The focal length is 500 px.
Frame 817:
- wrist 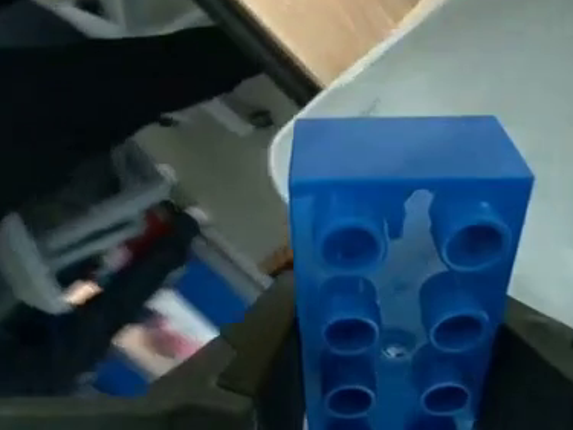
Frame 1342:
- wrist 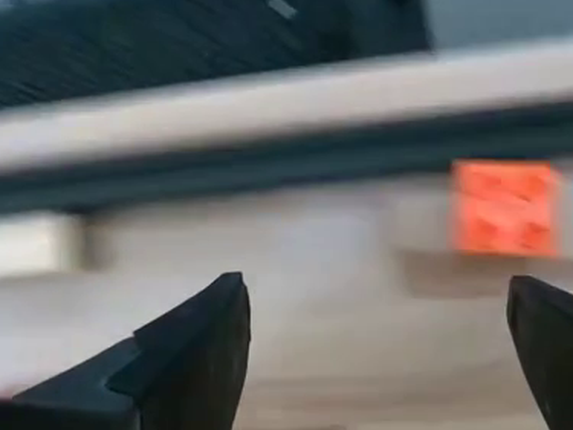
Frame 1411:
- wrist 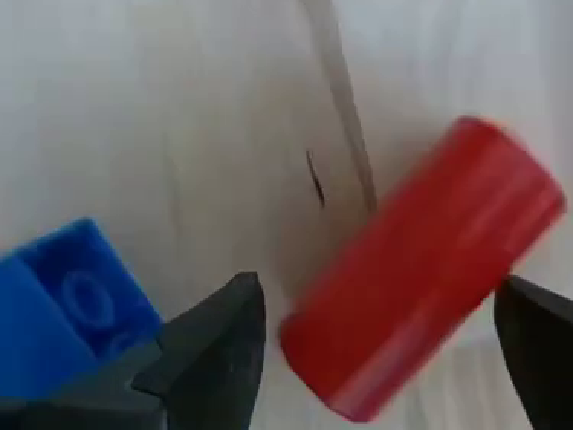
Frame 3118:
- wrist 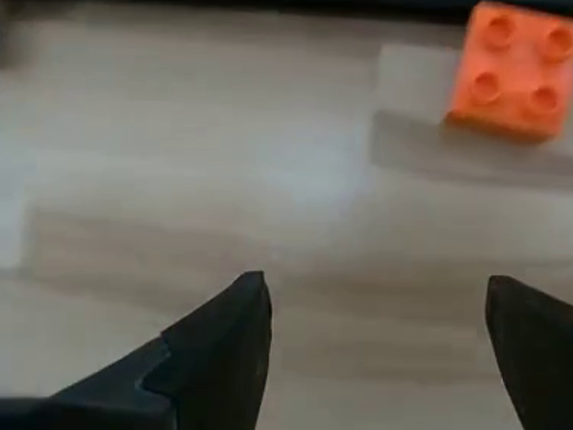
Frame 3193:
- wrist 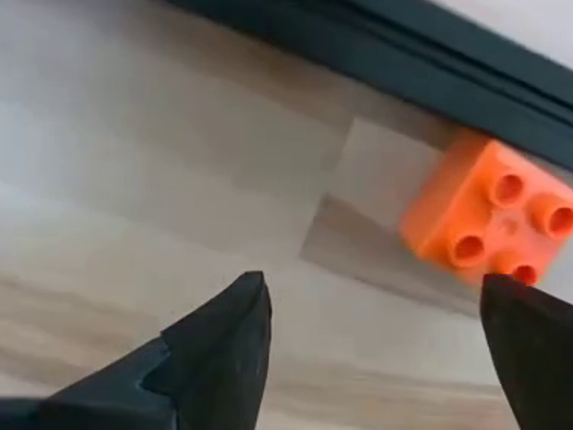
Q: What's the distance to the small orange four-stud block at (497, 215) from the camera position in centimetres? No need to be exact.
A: 12
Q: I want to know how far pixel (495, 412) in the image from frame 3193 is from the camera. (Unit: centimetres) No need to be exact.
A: 16
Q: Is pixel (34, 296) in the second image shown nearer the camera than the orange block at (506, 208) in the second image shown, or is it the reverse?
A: orange block at (506, 208) in the second image shown
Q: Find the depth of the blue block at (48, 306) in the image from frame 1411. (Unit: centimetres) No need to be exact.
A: 9
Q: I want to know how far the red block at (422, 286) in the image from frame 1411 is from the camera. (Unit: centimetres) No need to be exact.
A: 9
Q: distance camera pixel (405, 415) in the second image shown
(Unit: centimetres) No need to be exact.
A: 20
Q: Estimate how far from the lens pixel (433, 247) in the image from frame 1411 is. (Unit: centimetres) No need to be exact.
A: 9
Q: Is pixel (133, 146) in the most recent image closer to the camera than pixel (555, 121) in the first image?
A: Yes.
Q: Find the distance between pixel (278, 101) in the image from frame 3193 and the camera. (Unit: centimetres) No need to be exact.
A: 12
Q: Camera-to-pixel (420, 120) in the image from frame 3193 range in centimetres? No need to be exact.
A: 13
